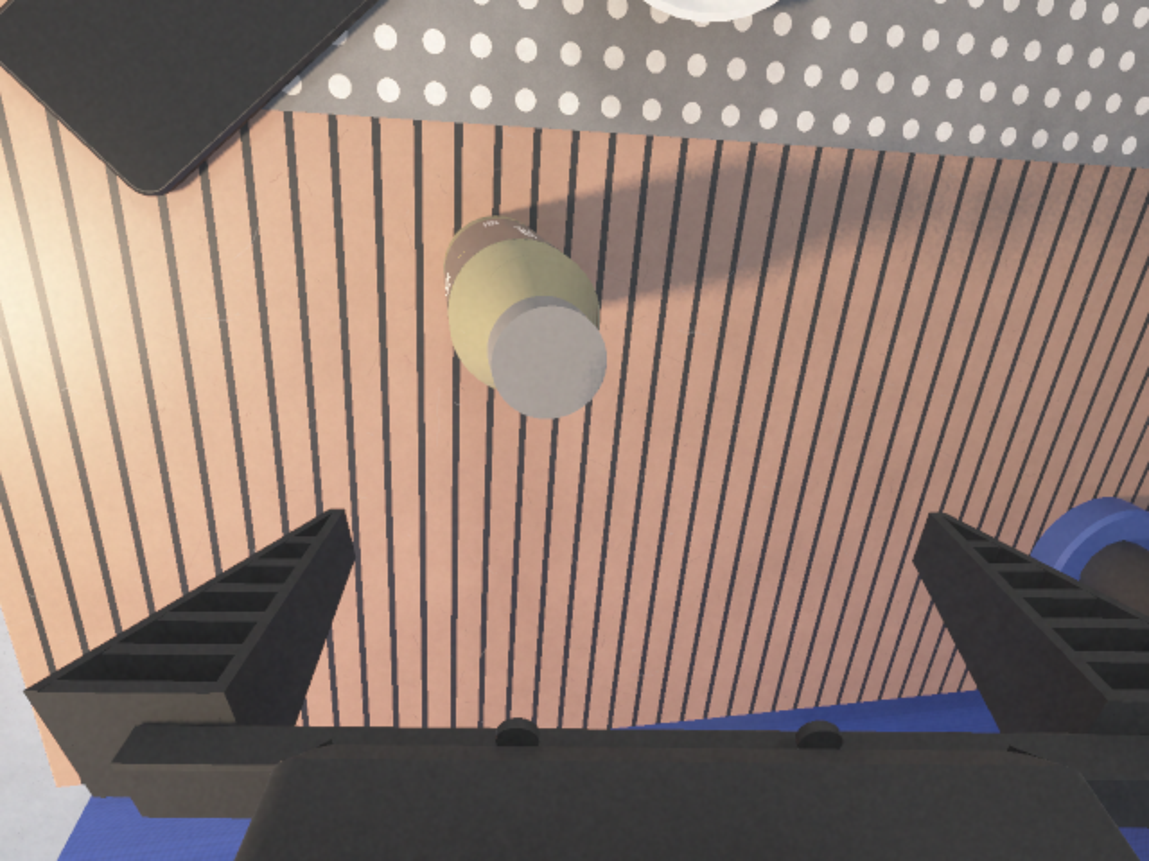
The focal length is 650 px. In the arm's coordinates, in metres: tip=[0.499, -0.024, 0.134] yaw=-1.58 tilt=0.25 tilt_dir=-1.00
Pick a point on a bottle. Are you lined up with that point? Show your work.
Bottle: at (534, 332)
Where the gripper would land: (555, 388)
Gap right in the picture ≈ -0.010 m
Gap up in the picture ≈ 0.025 m
Picture right, in the arm's axes = (cos(yaw), sin(yaw)) = (cos(-1.58), sin(-1.58)) = (-0.009, -1.000)
Picture up, in the arm's axes = (-sin(yaw), cos(yaw)) = (1.000, -0.009)
Move = gap right · picture right + gap up · picture up = -0.010 · (-0.009, -1.000) + 0.025 · (1.000, -0.009) = (0.025, 0.010) m
Target = tip + move = (0.499, -0.024) + (0.025, 0.010) = (0.524, -0.014) m
Length of the move = √(0.025² + 0.010²) = 0.027 m
Lined up (within 0.02 m)? 0.027 ≥ 0.02, so no
